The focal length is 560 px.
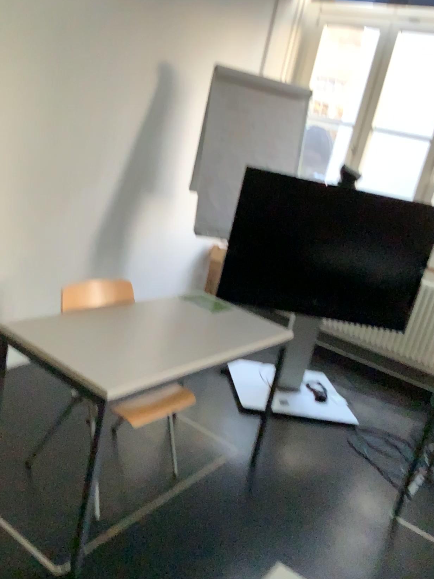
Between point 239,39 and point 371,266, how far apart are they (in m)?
1.94

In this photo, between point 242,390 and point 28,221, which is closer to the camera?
point 28,221

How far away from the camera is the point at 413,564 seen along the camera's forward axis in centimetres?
236

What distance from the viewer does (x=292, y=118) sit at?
379cm

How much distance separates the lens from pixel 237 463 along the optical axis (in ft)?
9.05

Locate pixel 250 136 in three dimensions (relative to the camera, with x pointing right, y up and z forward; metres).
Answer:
(0.22, 1.02, 3.73)

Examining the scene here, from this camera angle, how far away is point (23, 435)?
2.57 m

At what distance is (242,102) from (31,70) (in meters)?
1.44

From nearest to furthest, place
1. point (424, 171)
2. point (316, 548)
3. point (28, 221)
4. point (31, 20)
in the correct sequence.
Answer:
point (316, 548) < point (31, 20) < point (28, 221) < point (424, 171)

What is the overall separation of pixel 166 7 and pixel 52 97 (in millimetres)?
1030

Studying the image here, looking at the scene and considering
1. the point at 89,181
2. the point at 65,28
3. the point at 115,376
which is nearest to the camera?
the point at 115,376

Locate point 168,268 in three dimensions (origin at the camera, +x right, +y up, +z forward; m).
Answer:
(-0.37, 0.16, 4.26)

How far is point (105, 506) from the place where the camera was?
2241 mm

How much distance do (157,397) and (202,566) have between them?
2.35ft

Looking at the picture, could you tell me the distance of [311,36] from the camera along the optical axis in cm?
471

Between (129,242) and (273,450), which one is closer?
(273,450)

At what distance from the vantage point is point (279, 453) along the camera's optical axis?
9.72 feet

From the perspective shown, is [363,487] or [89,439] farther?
[363,487]

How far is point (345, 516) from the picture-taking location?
2557 millimetres

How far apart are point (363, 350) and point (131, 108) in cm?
255

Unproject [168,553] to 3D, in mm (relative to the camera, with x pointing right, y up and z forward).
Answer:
(-181, -988, 2093)

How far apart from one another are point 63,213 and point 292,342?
1.68 metres

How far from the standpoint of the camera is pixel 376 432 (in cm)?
343
